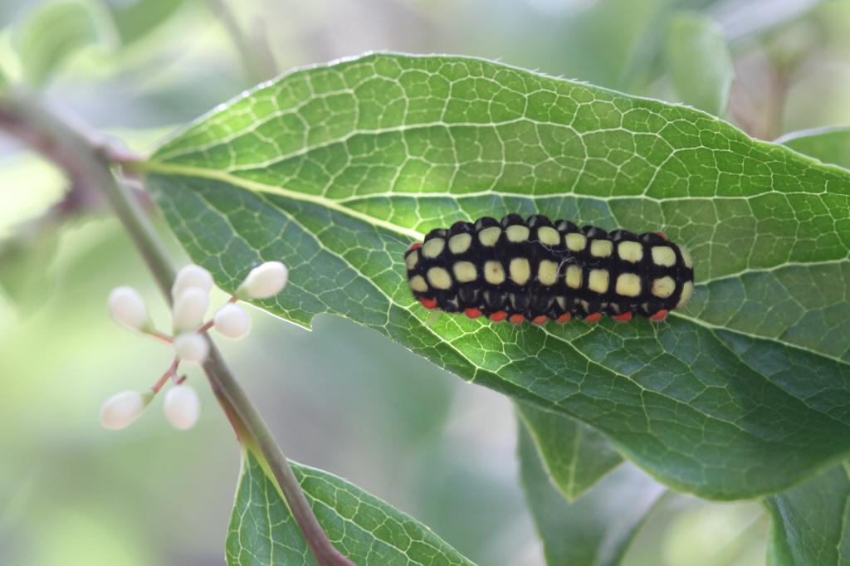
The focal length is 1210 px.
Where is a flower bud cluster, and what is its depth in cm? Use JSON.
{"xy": [185, 337], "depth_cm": 9.0}
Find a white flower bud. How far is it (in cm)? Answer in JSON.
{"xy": [263, 281], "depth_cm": 9.3}
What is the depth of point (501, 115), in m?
0.097
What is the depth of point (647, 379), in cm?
9.5
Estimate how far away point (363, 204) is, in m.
0.102
